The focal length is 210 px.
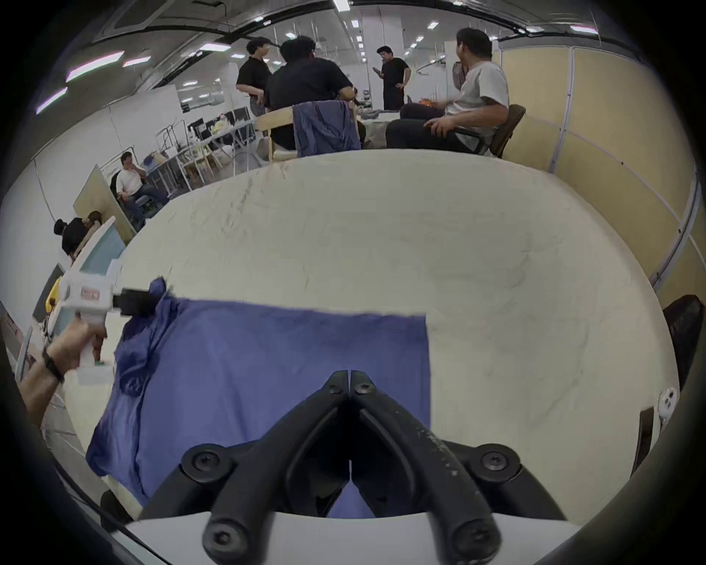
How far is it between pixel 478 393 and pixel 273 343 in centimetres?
24.3

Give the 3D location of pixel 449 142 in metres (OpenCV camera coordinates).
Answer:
(0.510, -0.744, 0.865)

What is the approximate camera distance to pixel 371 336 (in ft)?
0.77

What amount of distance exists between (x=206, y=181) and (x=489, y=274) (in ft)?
13.98

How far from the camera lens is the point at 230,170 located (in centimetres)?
297.0

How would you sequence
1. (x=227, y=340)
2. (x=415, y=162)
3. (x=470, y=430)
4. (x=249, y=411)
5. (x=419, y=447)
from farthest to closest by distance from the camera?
1. (x=415, y=162)
2. (x=227, y=340)
3. (x=249, y=411)
4. (x=470, y=430)
5. (x=419, y=447)

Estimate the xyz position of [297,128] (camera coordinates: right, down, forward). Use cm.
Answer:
(-27.6, -76.4, 82.2)

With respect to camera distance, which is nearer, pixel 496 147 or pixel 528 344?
pixel 528 344

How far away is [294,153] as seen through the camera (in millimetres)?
1063

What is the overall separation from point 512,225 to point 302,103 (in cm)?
103.4

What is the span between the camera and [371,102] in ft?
14.15

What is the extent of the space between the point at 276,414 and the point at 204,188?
1.04 m

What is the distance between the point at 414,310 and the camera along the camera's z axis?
249 millimetres

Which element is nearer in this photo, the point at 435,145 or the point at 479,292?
the point at 479,292

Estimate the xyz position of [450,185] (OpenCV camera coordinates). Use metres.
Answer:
(0.247, -0.246, 0.454)

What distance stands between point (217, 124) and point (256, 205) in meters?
1.55

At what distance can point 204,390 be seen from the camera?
0.665 ft

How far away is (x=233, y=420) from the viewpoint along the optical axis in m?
0.18

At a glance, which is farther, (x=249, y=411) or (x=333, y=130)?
(x=333, y=130)

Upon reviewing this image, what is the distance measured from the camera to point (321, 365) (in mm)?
217

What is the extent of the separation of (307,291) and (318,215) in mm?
199

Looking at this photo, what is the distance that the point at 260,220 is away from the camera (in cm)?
43.8

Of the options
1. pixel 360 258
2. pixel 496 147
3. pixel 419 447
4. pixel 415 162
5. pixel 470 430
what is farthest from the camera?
pixel 496 147
